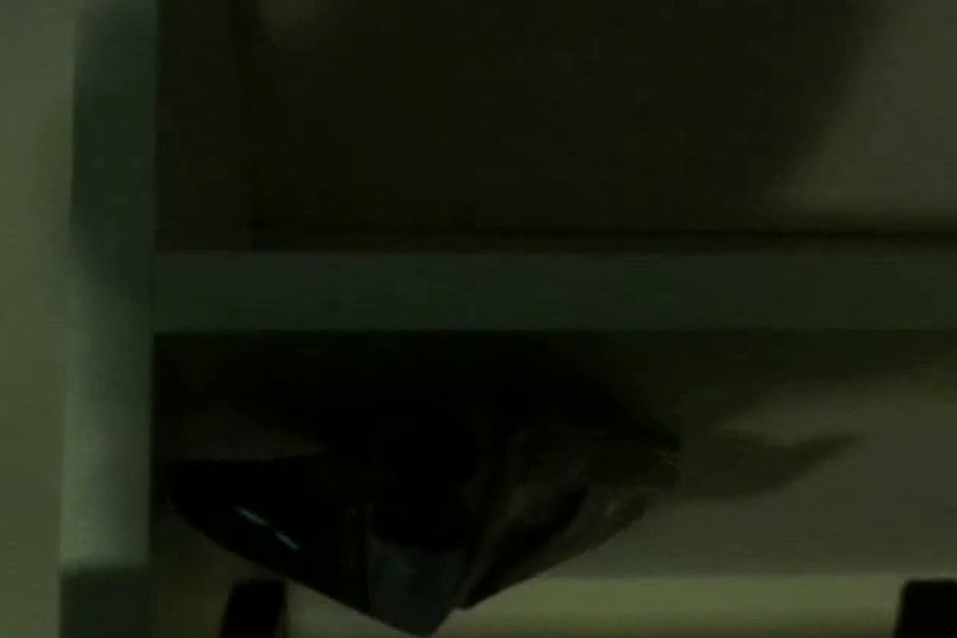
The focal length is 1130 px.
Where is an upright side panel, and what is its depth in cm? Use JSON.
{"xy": [108, 373], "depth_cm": 17.2}
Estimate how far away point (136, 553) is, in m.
0.167
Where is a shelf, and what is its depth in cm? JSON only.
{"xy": [778, 291], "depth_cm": 17.8}
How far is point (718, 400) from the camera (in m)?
0.220
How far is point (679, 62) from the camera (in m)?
0.443
